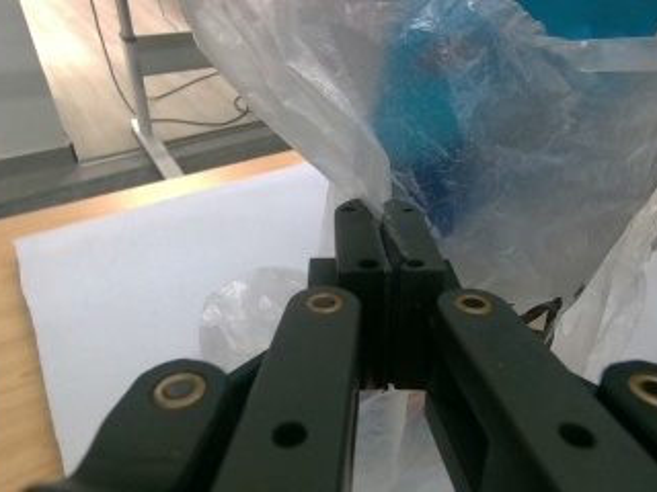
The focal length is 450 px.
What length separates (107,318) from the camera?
1.137 ft

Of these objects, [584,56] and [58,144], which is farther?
[58,144]

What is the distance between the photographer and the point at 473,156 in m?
0.129

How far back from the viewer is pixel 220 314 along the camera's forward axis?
347 mm

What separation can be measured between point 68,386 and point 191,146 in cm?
163.8

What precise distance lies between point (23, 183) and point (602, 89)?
1.765 metres

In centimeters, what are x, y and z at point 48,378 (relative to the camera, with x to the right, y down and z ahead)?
(-19.0, 9.0, 30.6)

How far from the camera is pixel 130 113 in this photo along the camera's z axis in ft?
6.373

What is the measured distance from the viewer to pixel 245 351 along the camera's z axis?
0.327 metres

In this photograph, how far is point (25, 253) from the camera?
393mm

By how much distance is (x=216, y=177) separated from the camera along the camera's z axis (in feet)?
1.726

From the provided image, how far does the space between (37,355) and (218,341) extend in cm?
13.7

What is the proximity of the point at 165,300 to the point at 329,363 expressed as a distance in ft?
1.085

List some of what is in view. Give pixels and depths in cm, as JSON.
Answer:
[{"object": "plastic bag", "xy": [524, 154], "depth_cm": 12.8}]

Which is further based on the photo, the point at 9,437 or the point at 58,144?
the point at 58,144

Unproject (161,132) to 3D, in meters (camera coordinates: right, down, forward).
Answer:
(-0.697, -0.476, 1.880)

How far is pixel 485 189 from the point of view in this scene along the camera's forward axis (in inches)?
5.19

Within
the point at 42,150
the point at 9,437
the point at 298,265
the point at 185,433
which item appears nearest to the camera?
the point at 185,433
